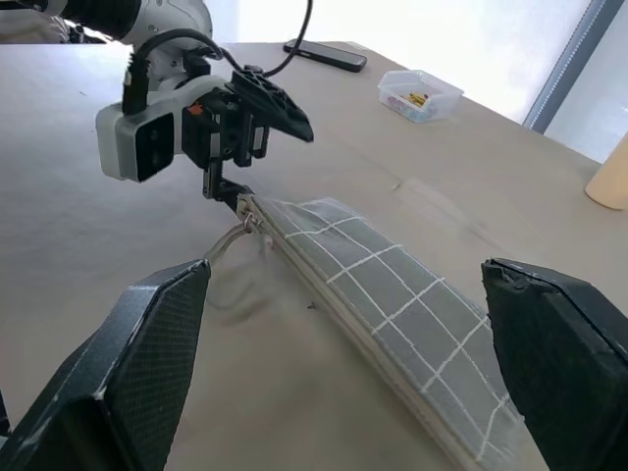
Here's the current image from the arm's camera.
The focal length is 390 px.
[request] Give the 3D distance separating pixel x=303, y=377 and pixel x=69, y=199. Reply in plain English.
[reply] Straight-line distance, pixel x=303, y=377 to pixel x=69, y=199: 252 millimeters.
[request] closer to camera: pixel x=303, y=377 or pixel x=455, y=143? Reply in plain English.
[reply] Of pixel x=303, y=377 and pixel x=455, y=143, the shallower in depth is pixel x=303, y=377.
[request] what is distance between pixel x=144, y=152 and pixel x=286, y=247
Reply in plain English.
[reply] Pixel x=144, y=152 and pixel x=286, y=247 sit about 115 millimeters from each other.
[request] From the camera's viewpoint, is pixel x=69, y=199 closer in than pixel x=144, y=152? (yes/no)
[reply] no
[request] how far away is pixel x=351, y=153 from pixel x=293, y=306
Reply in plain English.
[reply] Going straight from pixel x=293, y=306 to pixel x=351, y=153 covers 268 millimeters.
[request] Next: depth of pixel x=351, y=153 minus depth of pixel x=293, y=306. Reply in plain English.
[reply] From the camera, pixel x=351, y=153 is more distant than pixel x=293, y=306 by 209 millimeters.
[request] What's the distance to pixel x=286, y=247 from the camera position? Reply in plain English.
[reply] Measured from the camera, pixel x=286, y=247 is 276 millimeters away.
